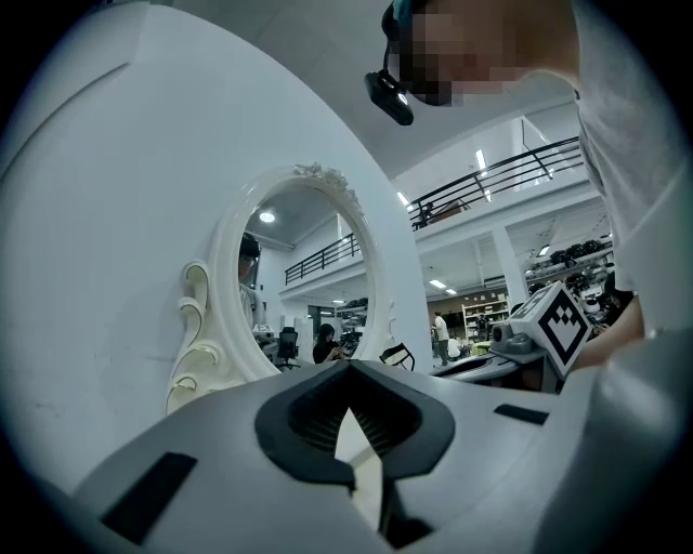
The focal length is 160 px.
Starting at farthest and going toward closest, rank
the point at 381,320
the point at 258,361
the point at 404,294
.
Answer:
1. the point at 404,294
2. the point at 381,320
3. the point at 258,361

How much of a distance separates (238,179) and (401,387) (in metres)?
0.458

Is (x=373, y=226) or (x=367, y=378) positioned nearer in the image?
(x=367, y=378)

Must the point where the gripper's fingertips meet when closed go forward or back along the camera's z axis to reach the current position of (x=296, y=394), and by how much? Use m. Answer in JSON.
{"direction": "back", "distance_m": 0.050}

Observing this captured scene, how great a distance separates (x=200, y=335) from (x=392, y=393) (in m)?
0.287

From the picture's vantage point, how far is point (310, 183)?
458mm

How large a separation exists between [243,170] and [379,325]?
0.588 metres

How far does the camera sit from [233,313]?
0.242 metres

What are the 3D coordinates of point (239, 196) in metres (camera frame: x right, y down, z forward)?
(-0.226, -0.178, 0.294)

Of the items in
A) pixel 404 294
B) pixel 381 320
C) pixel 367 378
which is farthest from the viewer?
pixel 404 294

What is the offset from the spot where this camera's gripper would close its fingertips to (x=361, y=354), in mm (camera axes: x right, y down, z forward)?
(38, 168, 344)

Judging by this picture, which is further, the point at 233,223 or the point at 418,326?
the point at 418,326

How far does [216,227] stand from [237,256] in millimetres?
74

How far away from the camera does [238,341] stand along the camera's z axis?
0.774 feet

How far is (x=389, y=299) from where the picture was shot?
58.4 centimetres

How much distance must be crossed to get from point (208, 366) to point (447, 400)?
1.014 ft

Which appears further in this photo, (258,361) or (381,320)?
(381,320)

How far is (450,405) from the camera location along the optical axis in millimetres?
48

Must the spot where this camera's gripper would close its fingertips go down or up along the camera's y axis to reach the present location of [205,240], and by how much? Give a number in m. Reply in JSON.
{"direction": "up", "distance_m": 0.124}

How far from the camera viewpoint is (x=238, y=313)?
0.249 metres

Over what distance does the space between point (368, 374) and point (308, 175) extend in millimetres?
517

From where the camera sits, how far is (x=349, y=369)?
9.2 cm

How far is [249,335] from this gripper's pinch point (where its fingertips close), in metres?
0.229

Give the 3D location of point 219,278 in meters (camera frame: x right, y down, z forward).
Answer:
(-0.212, -0.001, 0.236)

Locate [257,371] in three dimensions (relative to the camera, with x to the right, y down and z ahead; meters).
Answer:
(-0.154, 0.162, 0.243)

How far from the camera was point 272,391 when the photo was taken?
0.199ft

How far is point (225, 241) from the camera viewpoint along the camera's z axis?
0.840ft
